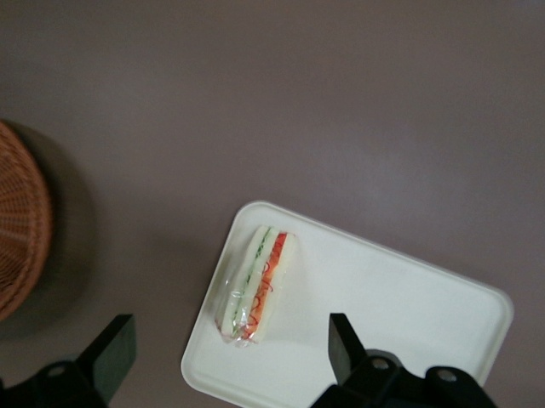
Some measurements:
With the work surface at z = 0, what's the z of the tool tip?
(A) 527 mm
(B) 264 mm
(B)
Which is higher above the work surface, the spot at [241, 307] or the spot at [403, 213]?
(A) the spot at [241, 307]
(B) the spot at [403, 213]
(A)
